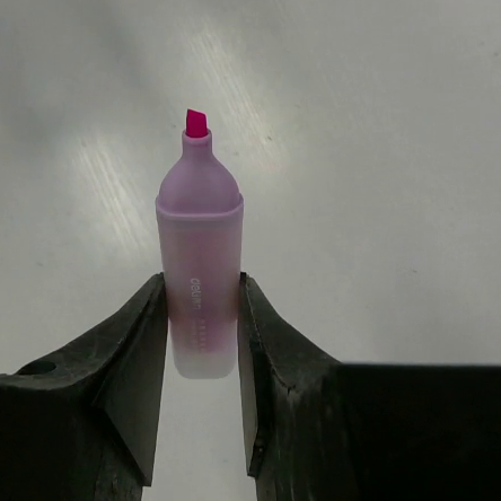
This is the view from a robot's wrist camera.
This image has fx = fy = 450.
Q: Estimate the pink pen's real width, not how big it looks in the image. Measure in centimeters. Answer in JSON.
A: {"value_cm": 2.3}
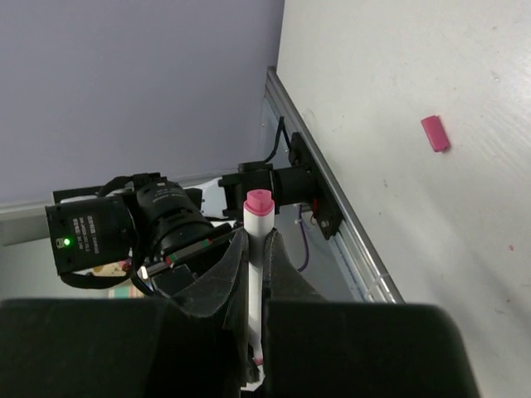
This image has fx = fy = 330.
Q: Estimate the pink cap near (259, 203)'s real width, not how big it looks in the image. Measure in centimeters. Answer in JSON.
A: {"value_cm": 1.2}
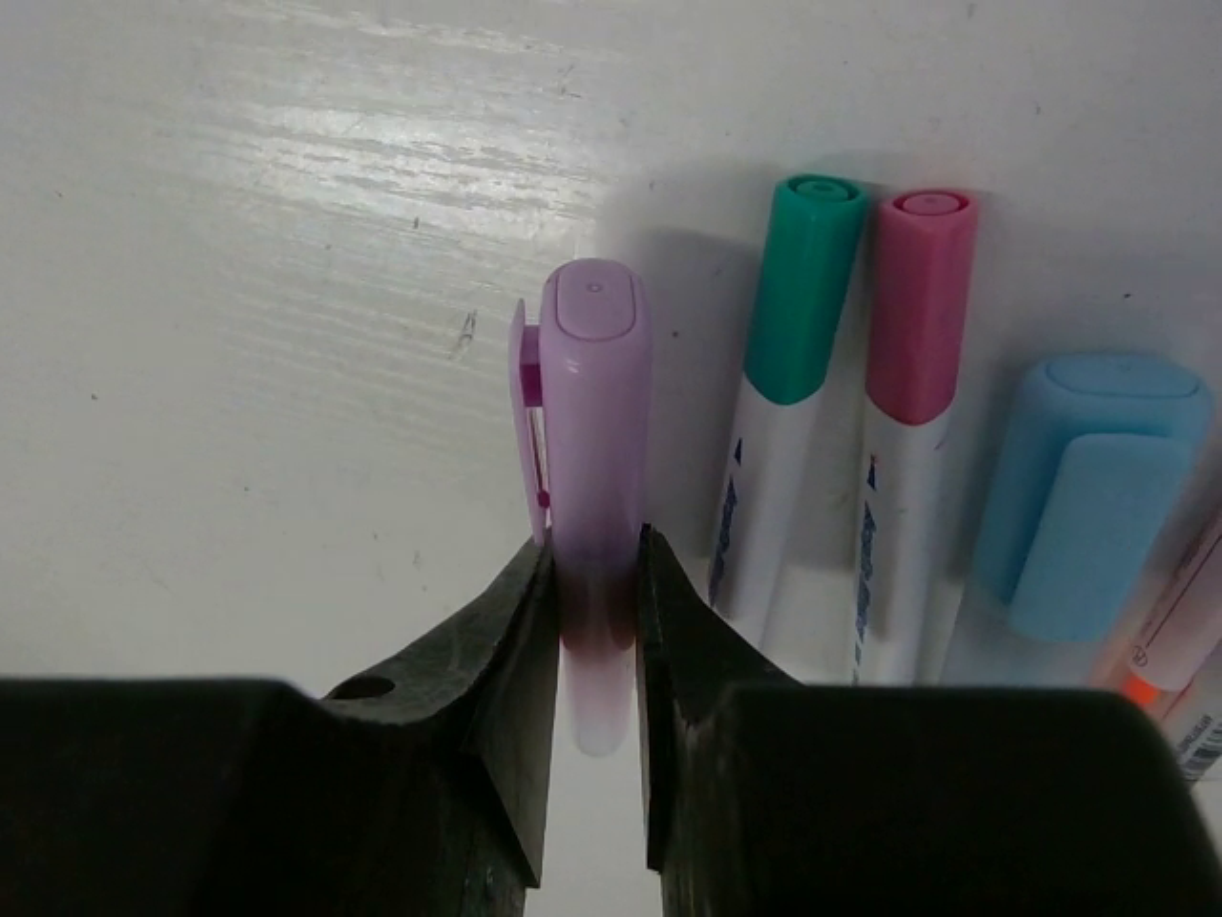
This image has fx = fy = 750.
Q: Estimate the teal cap near (816, 220)'s real width, not how big it looks in the image. Measure in centimeters. Answer in JSON.
A: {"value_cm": 1.2}
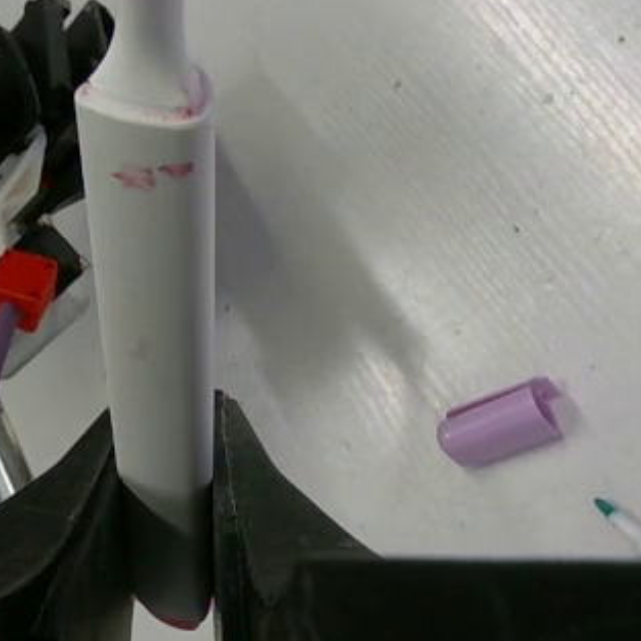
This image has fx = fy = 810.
Q: Estimate the lilac cap's real width, not how big it looks in the image. Measure in centimeters. Answer in JSON.
A: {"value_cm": 2.3}
